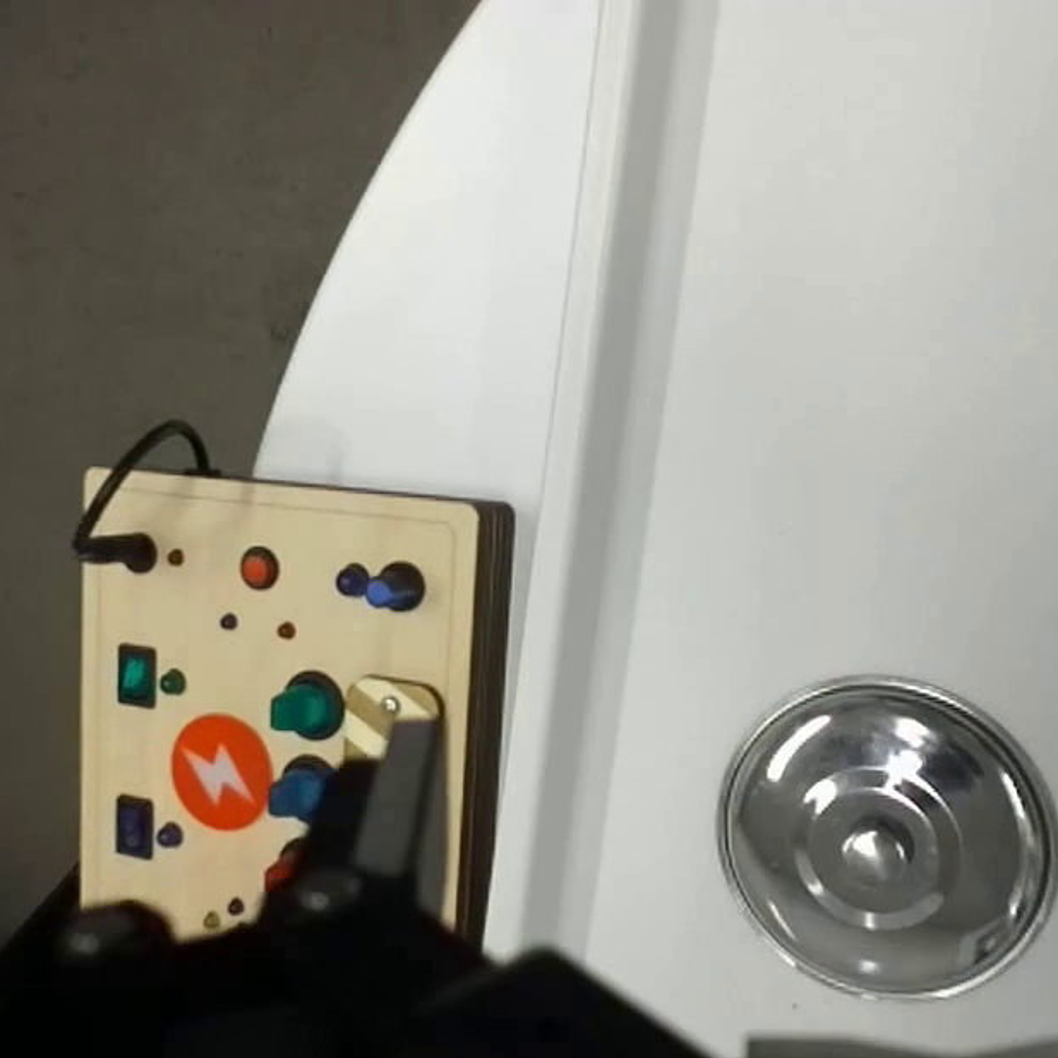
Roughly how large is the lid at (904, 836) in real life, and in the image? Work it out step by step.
Real size ≈ 9.4 cm
Endpoints: (721, 836), (1055, 836)
Apparent size = 1055 − 721 = 334 px
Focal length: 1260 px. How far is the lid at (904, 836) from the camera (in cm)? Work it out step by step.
Depth = focal length × real size ÷ apparent size = 1260 × 9.4 ÷ 334 = 35.5 cm
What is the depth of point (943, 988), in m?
0.36
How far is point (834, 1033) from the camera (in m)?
0.38
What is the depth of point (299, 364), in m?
0.43
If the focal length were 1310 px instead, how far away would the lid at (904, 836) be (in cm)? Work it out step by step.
Depth = focal length × real size ÷ apparent size = 1310 × 9.4 ÷ 334 = 36.9 cm
